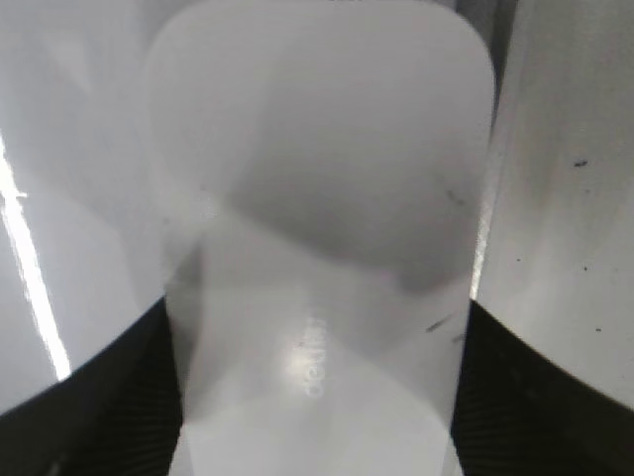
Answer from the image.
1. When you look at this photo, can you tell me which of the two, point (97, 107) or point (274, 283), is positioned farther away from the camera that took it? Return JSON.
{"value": "point (97, 107)"}
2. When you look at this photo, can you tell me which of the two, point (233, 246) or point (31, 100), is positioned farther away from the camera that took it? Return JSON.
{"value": "point (31, 100)"}
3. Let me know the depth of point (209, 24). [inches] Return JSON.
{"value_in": 3.4}
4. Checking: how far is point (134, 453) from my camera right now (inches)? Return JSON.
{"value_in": 3.2}
